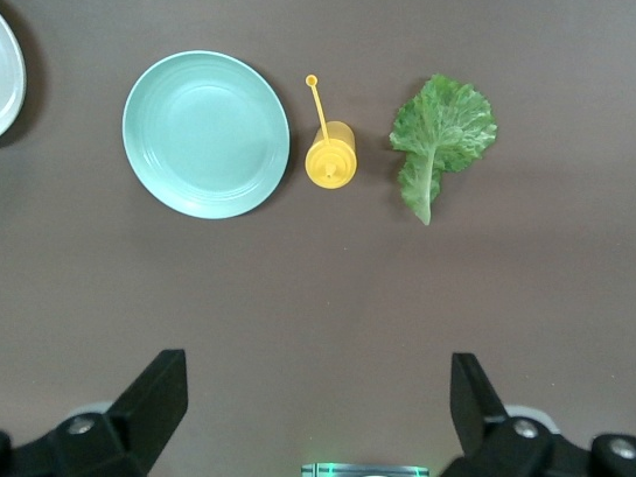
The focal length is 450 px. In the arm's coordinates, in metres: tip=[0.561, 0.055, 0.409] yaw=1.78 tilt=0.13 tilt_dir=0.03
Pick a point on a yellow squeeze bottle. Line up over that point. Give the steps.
Yellow squeeze bottle: at (330, 156)
Spot straight below the gripper: (348, 165)
Error right in the picture ≈ -0.013 m
Error up in the picture ≈ 0.034 m
Picture right, in the arm's axes = (cos(yaw), sin(yaw)) = (cos(1.78), sin(1.78)) = (-0.208, 0.978)
Picture up, in the arm's axes = (-sin(yaw), cos(yaw)) = (-0.978, -0.208)
Move = error right * picture right + error up * picture up = -0.013 * (-0.208, 0.978) + 0.034 * (-0.978, -0.208) = (-0.031, -0.020) m
Target = tip + move = (0.561, 0.055) + (-0.031, -0.020) = (0.530, 0.035) m
Length of the move = sqrt((-0.031)^2 + (-0.020)^2) = 0.037 m
Already lined up (within 0.02 m)? 0.037 >= 0.02, so no
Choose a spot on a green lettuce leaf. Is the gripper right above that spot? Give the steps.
Green lettuce leaf: at (445, 130)
Spot straight below the gripper: (348, 165)
Error right in the picture ≈ 0.114 m
Error up in the picture ≈ 0.045 m
Picture right, in the arm's axes = (cos(yaw), sin(yaw)) = (cos(1.78), sin(1.78)) = (-0.208, 0.978)
Picture up, in the arm's axes = (-sin(yaw), cos(yaw)) = (-0.978, -0.208)
Move = error right * picture right + error up * picture up = 0.114 * (-0.208, 0.978) + 0.045 * (-0.978, -0.208) = (-0.068, 0.102) m
Target = tip + move = (0.561, 0.055) + (-0.068, 0.102) = (0.493, 0.157) m
Length of the move = sqrt((-0.068)^2 + 0.102^2) = 0.123 m
Lined up (within 0.02 m)? 0.123 >= 0.02, so no
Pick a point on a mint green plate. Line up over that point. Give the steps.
Mint green plate: at (205, 135)
Spot straight below the gripper: (348, 165)
Error right in the picture ≈ -0.175 m
Error up in the picture ≈ 0.039 m
Picture right, in the arm's axes = (cos(yaw), sin(yaw)) = (cos(1.78), sin(1.78)) = (-0.208, 0.978)
Picture up, in the arm's axes = (-sin(yaw), cos(yaw)) = (-0.978, -0.208)
Move = error right * picture right + error up * picture up = -0.175 * (-0.208, 0.978) + 0.039 * (-0.978, -0.208) = (-0.002, -0.179) m
Target = tip + move = (0.561, 0.055) + (-0.002, -0.179) = (0.559, -0.124) m
Length of the move = sqrt((-0.002)^2 + (-0.179)^2) = 0.179 m
Already lined up (within 0.02 m)? 0.179 >= 0.02, so no
